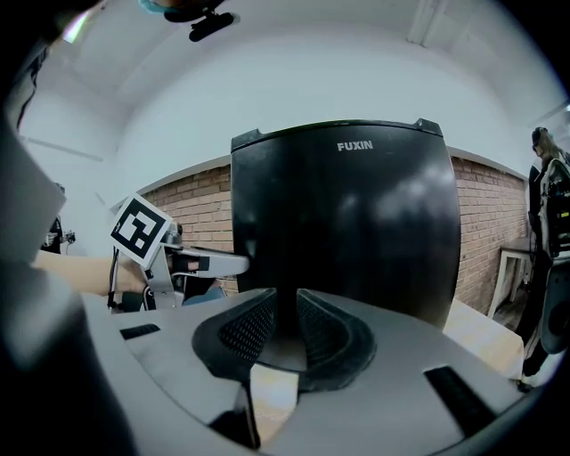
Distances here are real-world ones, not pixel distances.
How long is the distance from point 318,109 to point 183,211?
3.441 ft

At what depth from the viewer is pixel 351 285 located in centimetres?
17.5

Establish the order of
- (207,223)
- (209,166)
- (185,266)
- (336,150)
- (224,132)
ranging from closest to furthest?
(185,266), (336,150), (224,132), (209,166), (207,223)

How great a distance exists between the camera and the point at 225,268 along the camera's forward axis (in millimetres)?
175

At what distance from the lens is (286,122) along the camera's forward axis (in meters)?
0.56

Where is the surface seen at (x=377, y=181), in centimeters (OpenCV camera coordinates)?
(12.9, -5.9, 16.3)

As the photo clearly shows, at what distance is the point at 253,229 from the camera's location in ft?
0.69

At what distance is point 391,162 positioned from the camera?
15.6 centimetres

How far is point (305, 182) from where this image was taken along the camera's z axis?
0.618 feet

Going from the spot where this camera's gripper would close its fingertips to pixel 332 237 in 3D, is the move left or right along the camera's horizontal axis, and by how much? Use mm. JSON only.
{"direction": "right", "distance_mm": 73}

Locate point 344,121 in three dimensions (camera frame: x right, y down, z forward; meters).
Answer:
(0.092, -0.159, 0.171)

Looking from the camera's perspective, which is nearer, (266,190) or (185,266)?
(185,266)

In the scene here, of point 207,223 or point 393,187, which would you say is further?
point 207,223

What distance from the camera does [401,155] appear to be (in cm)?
15.3

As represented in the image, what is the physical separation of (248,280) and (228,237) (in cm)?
59.6

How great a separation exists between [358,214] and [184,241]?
1.05 m

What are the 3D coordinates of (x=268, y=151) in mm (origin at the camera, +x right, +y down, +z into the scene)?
(-27, -116, 201)

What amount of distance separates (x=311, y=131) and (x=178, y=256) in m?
0.26

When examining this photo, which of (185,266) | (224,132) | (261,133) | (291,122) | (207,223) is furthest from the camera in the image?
(207,223)

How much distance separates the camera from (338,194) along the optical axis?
17.7 centimetres

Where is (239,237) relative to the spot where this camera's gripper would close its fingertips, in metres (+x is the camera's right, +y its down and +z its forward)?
(-0.071, -0.030, 0.113)

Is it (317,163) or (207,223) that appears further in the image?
(207,223)

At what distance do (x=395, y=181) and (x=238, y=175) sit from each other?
0.25 meters

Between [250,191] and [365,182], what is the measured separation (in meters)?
0.17

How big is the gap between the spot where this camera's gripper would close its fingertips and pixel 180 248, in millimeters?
132

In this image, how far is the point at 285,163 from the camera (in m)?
0.20
